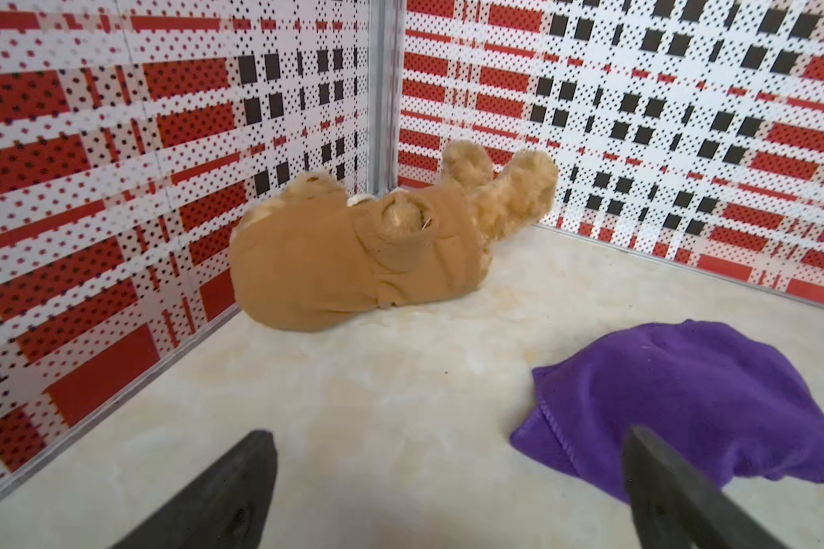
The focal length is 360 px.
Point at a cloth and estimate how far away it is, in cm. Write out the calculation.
Pixel: (697, 398)
Edge pixels: (521, 424), (811, 396)
Span in the image = sqrt((811 - 521)^2 + (424 - 396)^2) = 291 px
True span: about 17.4 cm
Distance from the camera = focal length * true span / span in the image = 360 * 17.4 / 291 = 21.5 cm
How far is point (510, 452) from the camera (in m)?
0.24
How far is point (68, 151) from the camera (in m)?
0.23
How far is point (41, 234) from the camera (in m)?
0.22
